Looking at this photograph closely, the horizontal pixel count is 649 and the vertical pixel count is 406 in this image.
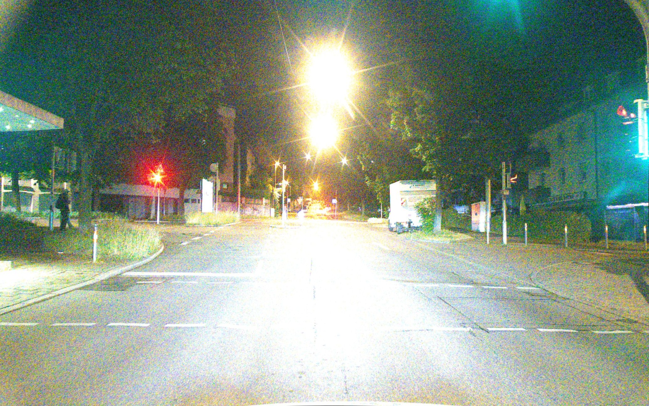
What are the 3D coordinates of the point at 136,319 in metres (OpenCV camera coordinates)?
(-2.63, 1.55, 7.41)

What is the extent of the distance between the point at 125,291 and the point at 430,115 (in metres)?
18.7

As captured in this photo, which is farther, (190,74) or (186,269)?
(190,74)

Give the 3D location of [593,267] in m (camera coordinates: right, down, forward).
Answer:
(6.59, 1.61, 13.66)

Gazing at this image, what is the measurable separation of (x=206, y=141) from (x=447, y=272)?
131 ft

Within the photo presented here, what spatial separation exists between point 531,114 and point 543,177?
61.8 ft

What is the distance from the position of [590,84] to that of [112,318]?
39382mm

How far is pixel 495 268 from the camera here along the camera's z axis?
1441cm

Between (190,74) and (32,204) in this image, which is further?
(32,204)

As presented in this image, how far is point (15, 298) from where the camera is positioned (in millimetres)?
8568

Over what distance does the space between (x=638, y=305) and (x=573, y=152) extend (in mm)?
33954

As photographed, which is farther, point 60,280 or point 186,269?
point 186,269

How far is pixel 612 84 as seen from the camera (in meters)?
36.0

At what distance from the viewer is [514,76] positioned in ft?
82.4

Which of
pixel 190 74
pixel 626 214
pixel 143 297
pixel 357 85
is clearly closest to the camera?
pixel 143 297

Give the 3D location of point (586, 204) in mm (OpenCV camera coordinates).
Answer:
(17633, 306, 37491)

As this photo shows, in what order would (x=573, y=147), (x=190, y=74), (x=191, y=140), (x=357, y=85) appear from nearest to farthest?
(x=190, y=74), (x=573, y=147), (x=357, y=85), (x=191, y=140)

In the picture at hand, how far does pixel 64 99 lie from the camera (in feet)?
50.2

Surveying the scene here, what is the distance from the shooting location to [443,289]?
1053cm

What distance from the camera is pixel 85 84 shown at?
17.7 metres

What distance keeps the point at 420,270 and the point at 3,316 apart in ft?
30.8

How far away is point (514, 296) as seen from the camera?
992 cm

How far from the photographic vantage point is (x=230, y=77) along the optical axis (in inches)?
887
